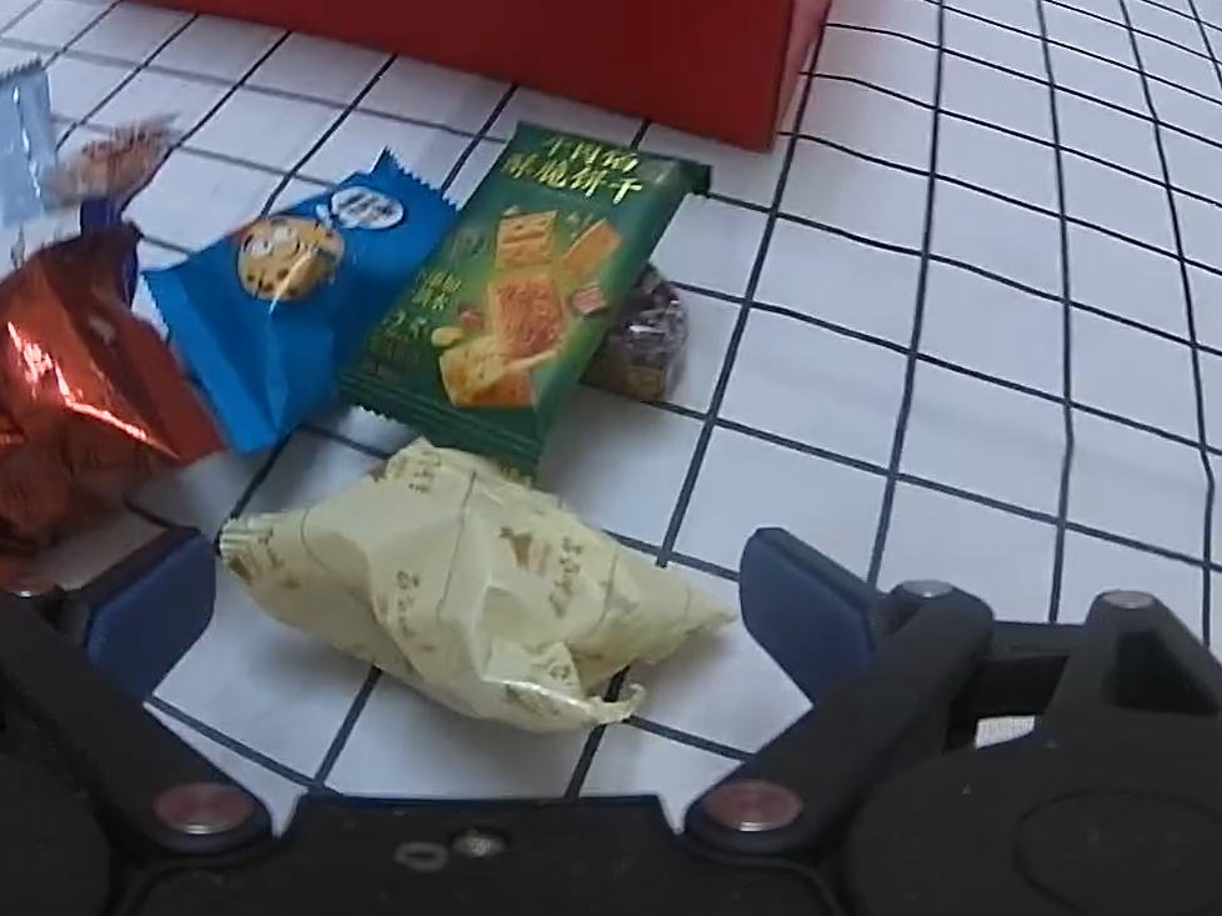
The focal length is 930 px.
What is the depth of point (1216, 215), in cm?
25.4
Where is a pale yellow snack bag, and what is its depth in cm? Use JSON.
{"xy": [449, 574], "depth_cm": 15.1}
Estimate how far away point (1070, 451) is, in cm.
20.4
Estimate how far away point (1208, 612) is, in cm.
17.0
